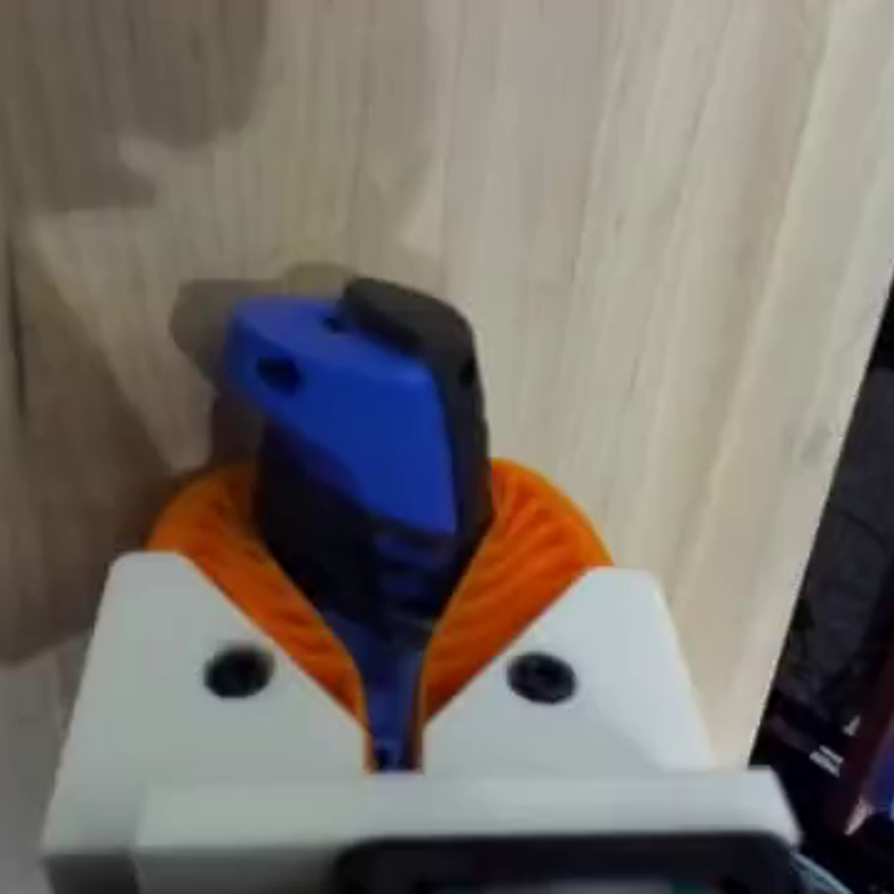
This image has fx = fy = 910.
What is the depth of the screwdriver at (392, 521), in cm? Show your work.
True size ≈ 4.2 cm
Edges: (267, 545), (486, 504)
Size in the image = √((486 - 267)² + (545 - 504)²) = 223 px
Distance = focal length · true size / size in the image = 910 · 4.2 / 223 = 17.1 cm
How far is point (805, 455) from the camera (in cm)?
35.0
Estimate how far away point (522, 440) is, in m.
0.24
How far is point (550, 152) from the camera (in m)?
0.21
